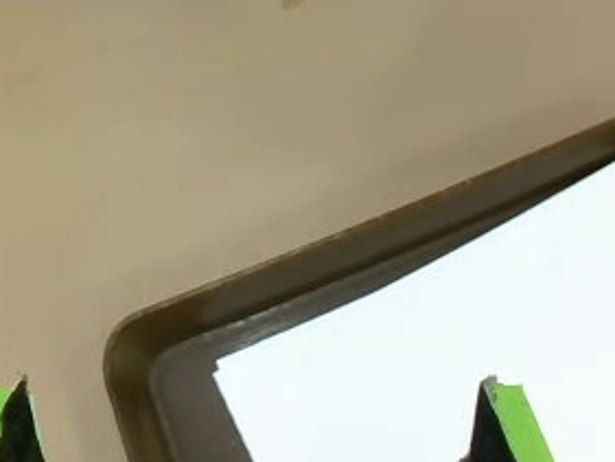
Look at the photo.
Query: Find the distance between the spot at x=7, y=200 and the spot at x=224, y=145. Use mm.
Result: Just about 150 mm.
Query: Has the spot at x=224, y=145 got more than 300 mm of space between it and the camera? (Y/N)
Result: Y
Query: The spot at x=7, y=200 is how far from the camera? Use mm.
Result: It's roughly 501 mm from the lens.
Query: distance camera the spot at x=274, y=163
Use mm.
Result: Looks like 498 mm.
Query: Estimate the true distance between the spot at x=316, y=71 and the spot at x=274, y=163. Use mm.
Result: 72 mm
Query: Looking at this photo, what's the depth of the spot at x=103, y=167? Use mm.
Result: Roughly 505 mm.
Query: If I'm looking through this camera, how far away is the spot at x=316, y=71? Use mm.
Result: Roughly 520 mm.
Query: What depth would a depth sensor at the camera report for the spot at x=49, y=145? Use mm.
Result: It's roughly 512 mm from the lens.
